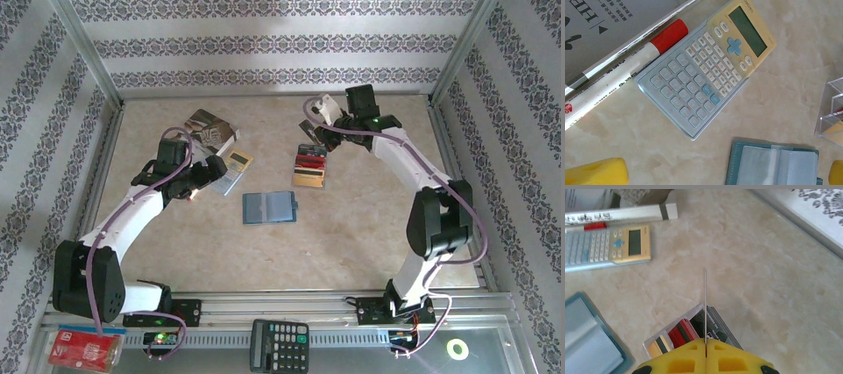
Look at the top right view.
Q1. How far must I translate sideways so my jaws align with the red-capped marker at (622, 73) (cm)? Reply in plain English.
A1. The lateral shift required before the jaws line up with the red-capped marker at (622, 73) is 8.9cm left.

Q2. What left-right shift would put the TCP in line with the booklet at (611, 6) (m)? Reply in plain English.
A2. The side offset from the fingertips to the booklet at (611, 6) works out to 0.084m left.

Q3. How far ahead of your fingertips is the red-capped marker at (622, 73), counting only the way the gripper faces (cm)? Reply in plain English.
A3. Looking down the gripper's axis, the fingertips are behind the red-capped marker at (622, 73) by 8.9cm.

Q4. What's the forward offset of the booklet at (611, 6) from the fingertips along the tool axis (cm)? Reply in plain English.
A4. Measured along the approach axis, the fingertips are short of the booklet at (611, 6) by 8.8cm.

